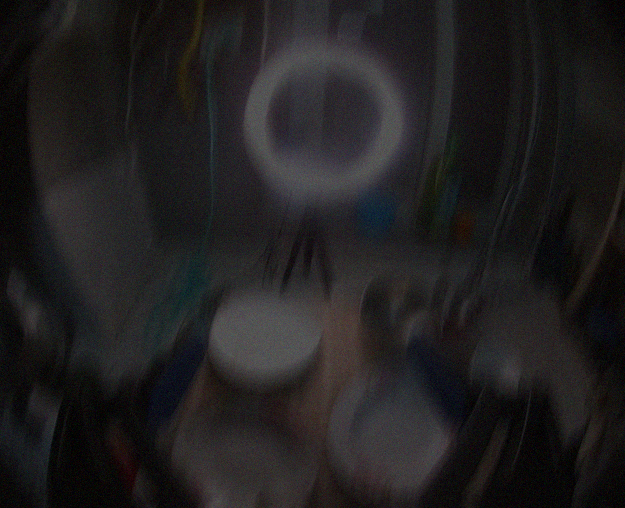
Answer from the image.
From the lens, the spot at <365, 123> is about 52.8 centimetres away.
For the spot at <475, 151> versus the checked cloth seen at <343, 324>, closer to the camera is the checked cloth seen at <343, 324>.
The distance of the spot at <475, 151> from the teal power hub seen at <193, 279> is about 88.1 centimetres.
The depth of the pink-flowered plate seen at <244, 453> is 22.9 centimetres.
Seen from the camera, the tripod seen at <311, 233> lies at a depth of 47.9 centimetres.
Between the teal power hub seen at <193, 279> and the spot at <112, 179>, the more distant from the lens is the teal power hub seen at <193, 279>.
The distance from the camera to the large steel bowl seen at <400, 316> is 39.4 centimetres.
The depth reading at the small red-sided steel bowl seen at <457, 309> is 41.7 centimetres.
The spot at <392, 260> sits 59.0 centimetres from the camera.
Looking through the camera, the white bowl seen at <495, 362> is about 29.2 centimetres away.
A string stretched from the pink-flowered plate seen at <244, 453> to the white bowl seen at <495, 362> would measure 41.9 centimetres.
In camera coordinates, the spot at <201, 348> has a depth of 10.2 centimetres.
